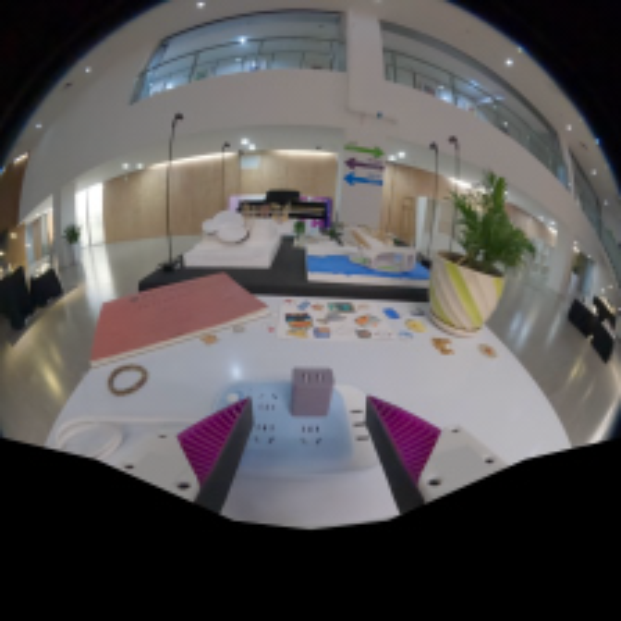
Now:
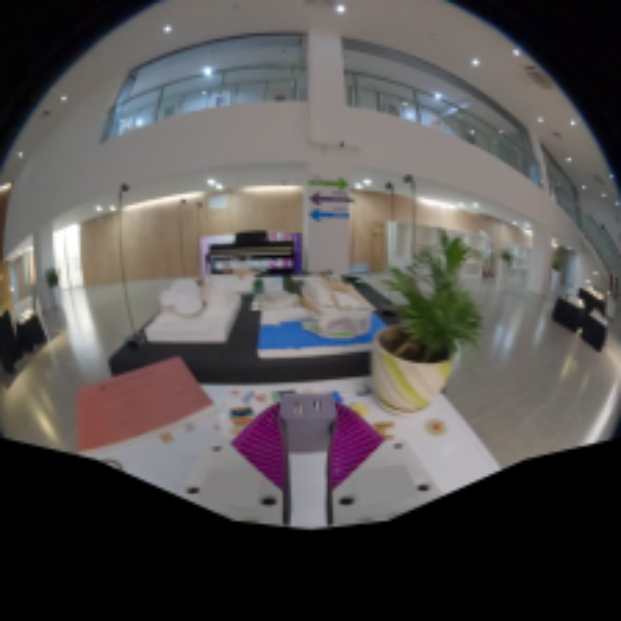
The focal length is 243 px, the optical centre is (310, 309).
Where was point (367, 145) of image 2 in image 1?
[404, 119]
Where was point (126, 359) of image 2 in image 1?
[158, 281]
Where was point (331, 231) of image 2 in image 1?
[364, 196]
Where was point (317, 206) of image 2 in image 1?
[352, 170]
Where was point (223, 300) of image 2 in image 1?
[266, 233]
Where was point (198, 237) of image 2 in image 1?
[227, 195]
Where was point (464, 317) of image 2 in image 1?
[513, 241]
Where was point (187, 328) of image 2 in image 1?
[230, 253]
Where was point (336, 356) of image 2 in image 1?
[384, 286]
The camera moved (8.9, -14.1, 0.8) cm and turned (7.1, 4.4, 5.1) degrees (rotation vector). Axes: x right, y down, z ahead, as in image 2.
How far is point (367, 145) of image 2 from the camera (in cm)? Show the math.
Same point in image 1: (404, 119)
Lens distortion: too large to triangulate
Depth by eye ~ 300.4 cm
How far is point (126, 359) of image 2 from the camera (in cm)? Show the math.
Same point in image 1: (158, 281)
Lens distortion: too large to triangulate
Depth by eye ~ 65.7 cm
